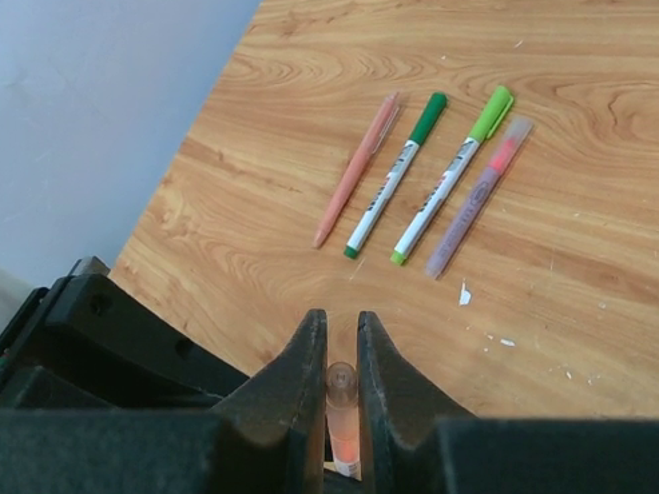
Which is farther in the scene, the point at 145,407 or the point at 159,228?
the point at 159,228

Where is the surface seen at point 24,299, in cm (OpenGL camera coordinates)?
(-10.1, -1.8, -17.5)

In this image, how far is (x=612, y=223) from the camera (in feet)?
0.906

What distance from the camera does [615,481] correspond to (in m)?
0.031

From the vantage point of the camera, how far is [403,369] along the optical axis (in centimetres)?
10.0

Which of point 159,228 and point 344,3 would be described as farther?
point 159,228

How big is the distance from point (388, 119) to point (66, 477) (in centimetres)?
41.1

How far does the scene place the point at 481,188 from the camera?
330 millimetres

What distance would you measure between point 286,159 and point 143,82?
29.4 cm

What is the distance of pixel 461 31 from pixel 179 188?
0.374 meters

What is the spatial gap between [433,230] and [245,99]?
0.346 meters

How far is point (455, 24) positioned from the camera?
422 millimetres

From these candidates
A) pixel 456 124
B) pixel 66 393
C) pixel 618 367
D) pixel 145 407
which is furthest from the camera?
pixel 456 124

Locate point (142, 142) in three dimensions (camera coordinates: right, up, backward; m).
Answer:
(-0.250, 0.140, -0.703)

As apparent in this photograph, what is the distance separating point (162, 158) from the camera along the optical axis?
2.374ft

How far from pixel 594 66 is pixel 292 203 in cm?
26.2

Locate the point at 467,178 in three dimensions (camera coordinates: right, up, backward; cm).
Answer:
(9.4, 4.7, -35.4)

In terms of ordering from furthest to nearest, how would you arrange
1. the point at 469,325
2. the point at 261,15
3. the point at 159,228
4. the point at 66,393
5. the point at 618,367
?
1. the point at 261,15
2. the point at 159,228
3. the point at 469,325
4. the point at 618,367
5. the point at 66,393

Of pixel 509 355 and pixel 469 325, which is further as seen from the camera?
pixel 469 325

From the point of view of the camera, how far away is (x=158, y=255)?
60.0 centimetres

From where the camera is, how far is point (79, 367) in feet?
0.550

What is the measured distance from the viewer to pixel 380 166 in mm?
415

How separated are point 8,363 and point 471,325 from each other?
237mm
